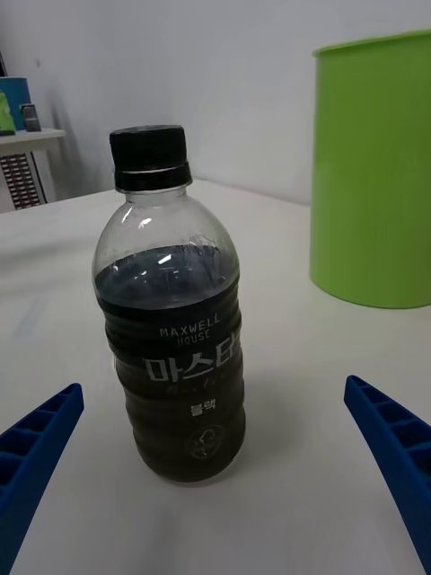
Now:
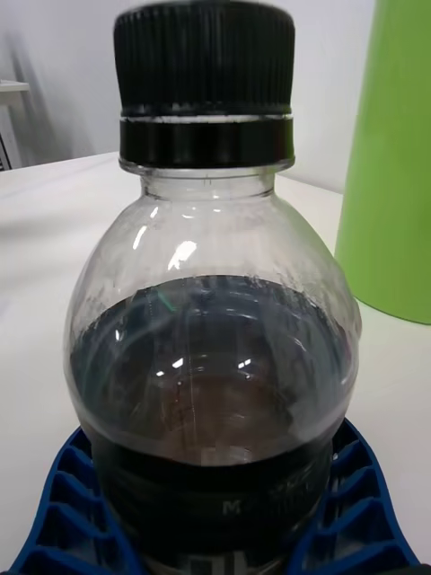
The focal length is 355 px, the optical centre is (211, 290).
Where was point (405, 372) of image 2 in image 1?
[352, 340]
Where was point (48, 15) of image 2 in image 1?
[83, 74]
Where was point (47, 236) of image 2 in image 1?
[78, 253]
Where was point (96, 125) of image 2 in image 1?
hidden
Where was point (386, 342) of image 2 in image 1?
[342, 321]
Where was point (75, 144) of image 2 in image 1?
[103, 179]
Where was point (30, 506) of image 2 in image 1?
hidden
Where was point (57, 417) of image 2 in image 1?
[84, 370]
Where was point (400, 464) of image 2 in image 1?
[333, 396]
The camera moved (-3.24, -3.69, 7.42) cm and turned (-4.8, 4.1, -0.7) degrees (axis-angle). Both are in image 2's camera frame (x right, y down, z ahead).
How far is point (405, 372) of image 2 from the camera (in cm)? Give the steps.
In image 1: (352, 340)
Lens distortion: small
Corrected for the turn = (352, 340) rotated by (4.8, -4.1, 0.7) degrees = (322, 311)
Parallax in x = 322 − 405 = -83 px
Pixels from centre = 322 − 211 = 111 px
Depth = (focal length × move right − pixels from centre × move ahead) ÷ parallax = (355 × (-3.24) − 111 × 7.42) ÷ (-83) = (-1150.2 − 823.62) ÷ (-83) = -1973.82 ÷ (-83) = 23.8 cm
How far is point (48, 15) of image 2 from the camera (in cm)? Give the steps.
In image 1: (83, 74)
Lens distortion: too large to triangulate
Depth ≈ 110.4 cm
